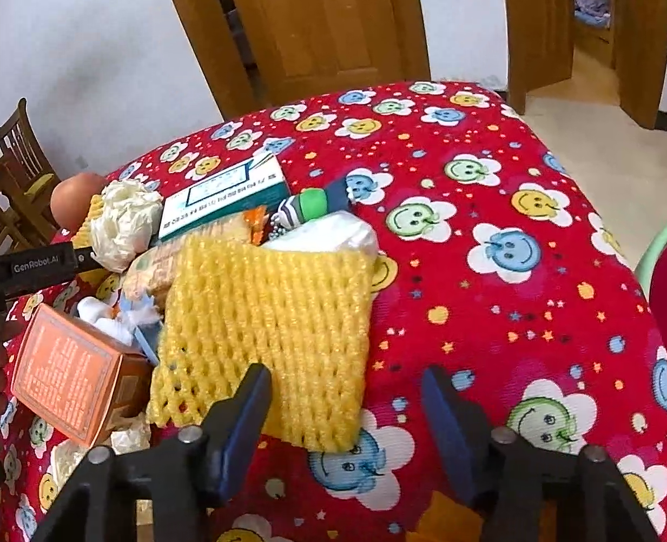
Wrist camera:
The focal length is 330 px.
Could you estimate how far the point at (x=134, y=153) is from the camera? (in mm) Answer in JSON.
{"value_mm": 1605}
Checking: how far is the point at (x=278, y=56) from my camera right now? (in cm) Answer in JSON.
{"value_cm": 147.7}
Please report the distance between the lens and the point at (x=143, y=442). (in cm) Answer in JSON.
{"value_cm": 9.9}
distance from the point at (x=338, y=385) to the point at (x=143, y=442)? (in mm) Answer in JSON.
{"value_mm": 79}
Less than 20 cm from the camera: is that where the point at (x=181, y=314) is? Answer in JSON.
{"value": true}
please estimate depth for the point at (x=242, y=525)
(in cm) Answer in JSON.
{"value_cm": 9.5}
